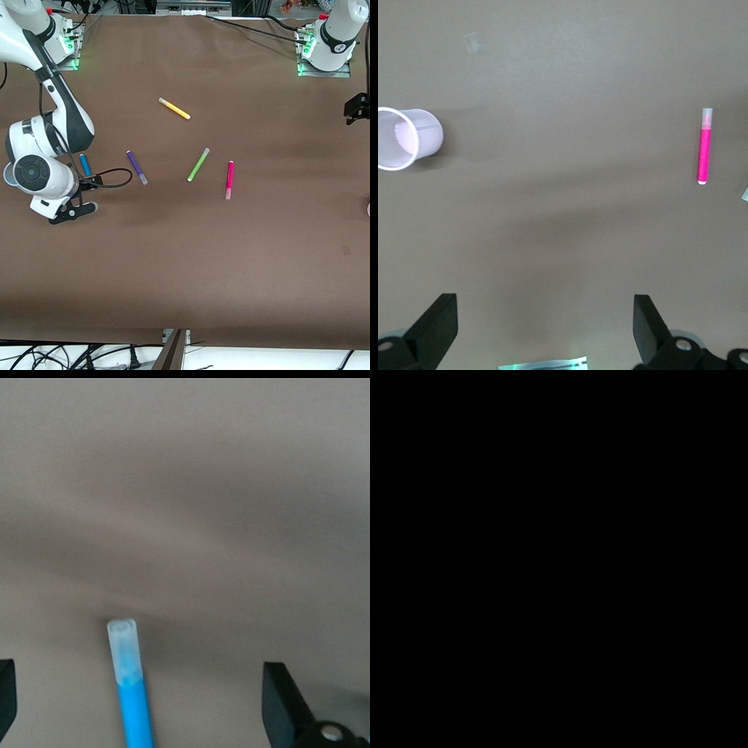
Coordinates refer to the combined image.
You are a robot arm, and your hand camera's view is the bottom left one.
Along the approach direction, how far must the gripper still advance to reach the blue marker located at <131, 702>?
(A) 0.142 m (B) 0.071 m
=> B
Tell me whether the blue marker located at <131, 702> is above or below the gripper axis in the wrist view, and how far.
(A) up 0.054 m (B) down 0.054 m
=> B
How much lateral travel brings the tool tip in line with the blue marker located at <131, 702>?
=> left 0.012 m
